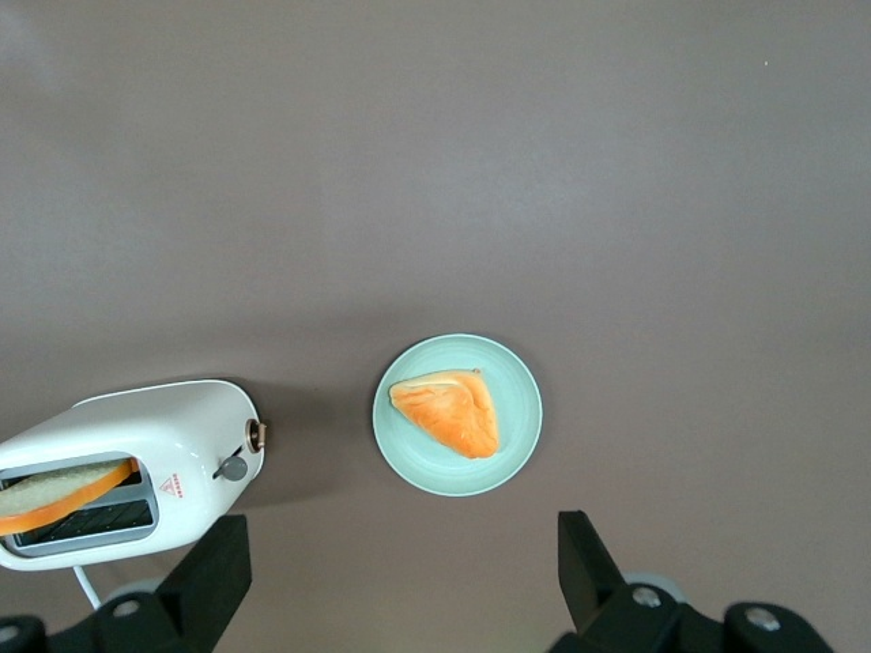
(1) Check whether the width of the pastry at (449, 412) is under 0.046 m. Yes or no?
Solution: no
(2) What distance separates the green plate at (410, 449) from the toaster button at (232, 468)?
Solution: 0.213 m
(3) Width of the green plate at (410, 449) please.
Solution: 0.202 m
